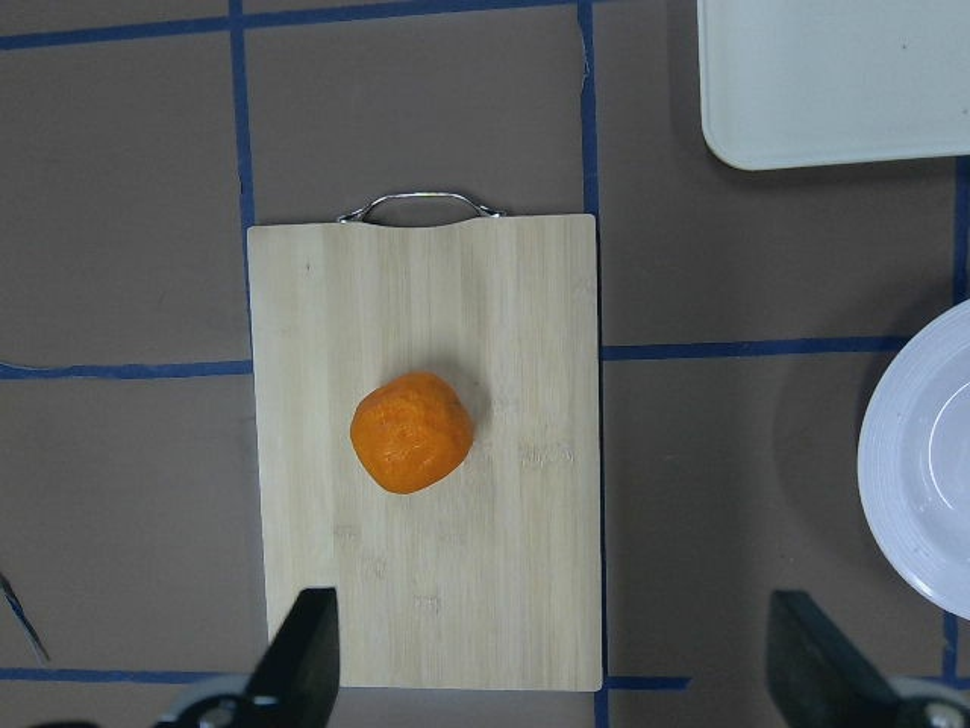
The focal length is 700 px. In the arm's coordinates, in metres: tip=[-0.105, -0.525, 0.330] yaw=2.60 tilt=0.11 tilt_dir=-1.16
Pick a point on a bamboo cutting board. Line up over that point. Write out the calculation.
Bamboo cutting board: pixel (456, 607)
Going straight down, the gripper lands at: (552, 425)
Offset right in the picture ~ -0.070 m
Offset up in the picture ~ -0.131 m
Picture right, in the arm's axes = (cos(yaw), sin(yaw)) = (cos(2.60), sin(2.60)) = (-0.857, 0.516)
Picture up, in the arm's axes = (-sin(yaw), cos(yaw)) = (-0.516, -0.857)
Move = offset right * picture right + offset up * picture up = -0.070 * (-0.857, 0.516) + (-0.131) * (-0.516, -0.857) = (0.128, 0.076) m
Goal = tip + move = (-0.105, -0.525) + (0.128, 0.076) = (0.023, -0.449) m
Length of the move = sqrt(0.128**2 + 0.076**2) = 0.149 m
Lined up already (within 0.02 m)? 0.149 >= 0.02, so no
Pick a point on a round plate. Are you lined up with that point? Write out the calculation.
Round plate: pixel (925, 454)
Going straight down, the gripper lands at: (552, 425)
Offset right in the picture ~ 0.244 m
Offset up in the picture ~ -0.020 m
Picture right, in the arm's axes = (cos(yaw), sin(yaw)) = (cos(2.60), sin(2.60)) = (-0.857, 0.516)
Picture up, in the arm's axes = (-sin(yaw), cos(yaw)) = (-0.516, -0.857)
Move = offset right * picture right + offset up * picture up = 0.244 * (-0.857, 0.516) + (-0.020) * (-0.516, -0.857) = (-0.199, 0.143) m
Goal = tip + move = (-0.105, -0.525) + (-0.199, 0.143) = (-0.304, -0.382) m
Length of the move = sqrt((-0.199)**2 + 0.143**2) = 0.245 m
Lined up (within 0.02 m)? 0.245 >= 0.02, so no
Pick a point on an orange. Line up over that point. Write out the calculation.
Orange: pixel (409, 433)
Going straight down, the gripper lands at: (552, 425)
Offset right in the picture ~ -0.085 m
Offset up in the picture ~ 0.006 m
Picture right, in the arm's axes = (cos(yaw), sin(yaw)) = (cos(2.60), sin(2.60)) = (-0.857, 0.516)
Picture up, in the arm's axes = (-sin(yaw), cos(yaw)) = (-0.516, -0.857)
Move = offset right * picture right + offset up * picture up = -0.085 * (-0.857, 0.516) + 0.006 * (-0.516, -0.857) = (0.070, -0.049) m
Goal = tip + move = (-0.105, -0.525) + (0.070, -0.049) = (-0.035, -0.574) m
Length of the move = sqrt(0.070**2 + (-0.049)**2) = 0.085 m
Lined up already (within 0.02 m)? 0.085 >= 0.02, so no
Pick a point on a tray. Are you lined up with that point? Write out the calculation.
Tray: pixel (834, 91)
Going straight down, the gripper lands at: (552, 425)
Offset right in the picture ~ 0.186 m
Offset up in the picture ~ 0.218 m
Picture right, in the arm's axes = (cos(yaw), sin(yaw)) = (cos(2.60), sin(2.60)) = (-0.857, 0.516)
Picture up, in the arm's axes = (-sin(yaw), cos(yaw)) = (-0.516, -0.857)
Move = offset right * picture right + offset up * picture up = 0.186 * (-0.857, 0.516) + 0.218 * (-0.516, -0.857) = (-0.272, -0.091) m
Goal = tip + move = (-0.105, -0.525) + (-0.272, -0.091) = (-0.377, -0.616) m
Length of the move = sqrt((-0.272)**2 + (-0.091)**2) = 0.287 m
Lined up (within 0.02 m)? 0.287 >= 0.02, so no
